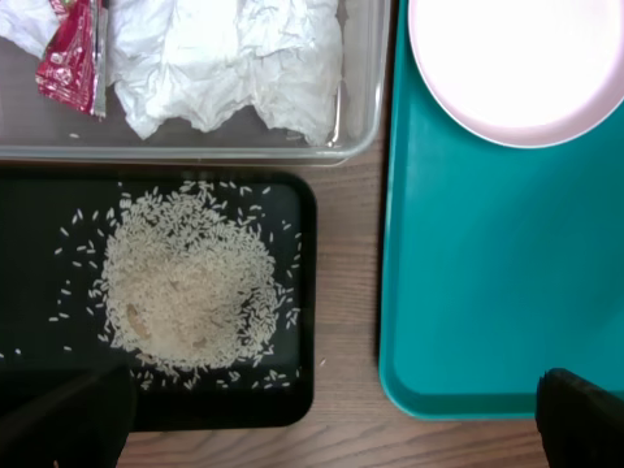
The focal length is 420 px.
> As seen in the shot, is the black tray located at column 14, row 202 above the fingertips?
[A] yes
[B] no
A
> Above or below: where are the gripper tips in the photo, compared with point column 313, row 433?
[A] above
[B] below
A
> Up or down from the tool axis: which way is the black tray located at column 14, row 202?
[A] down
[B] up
A
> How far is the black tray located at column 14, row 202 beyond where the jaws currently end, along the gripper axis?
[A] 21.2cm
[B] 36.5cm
A
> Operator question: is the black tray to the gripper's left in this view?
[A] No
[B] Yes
B
